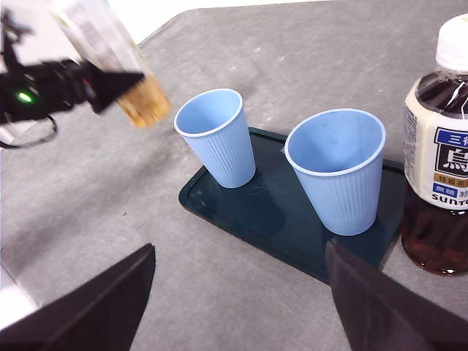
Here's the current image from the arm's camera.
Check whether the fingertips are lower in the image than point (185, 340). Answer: No.
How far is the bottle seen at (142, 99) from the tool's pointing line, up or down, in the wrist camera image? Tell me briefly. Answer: Estimate: 1.2cm up.
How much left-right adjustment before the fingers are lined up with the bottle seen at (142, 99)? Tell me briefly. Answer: Probably 11.8cm left.
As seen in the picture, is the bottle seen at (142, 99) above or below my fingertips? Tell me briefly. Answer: In the picture, the bottle seen at (142, 99) is above the fingertips.
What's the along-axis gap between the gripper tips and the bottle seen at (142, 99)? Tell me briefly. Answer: 30.5cm.
